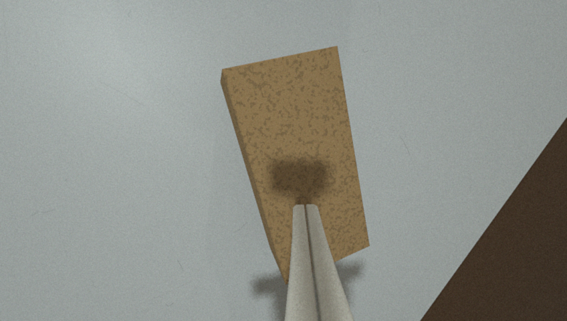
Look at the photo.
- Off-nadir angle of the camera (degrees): 20
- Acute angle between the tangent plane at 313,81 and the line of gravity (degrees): 90
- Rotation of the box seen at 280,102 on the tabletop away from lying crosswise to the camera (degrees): 76
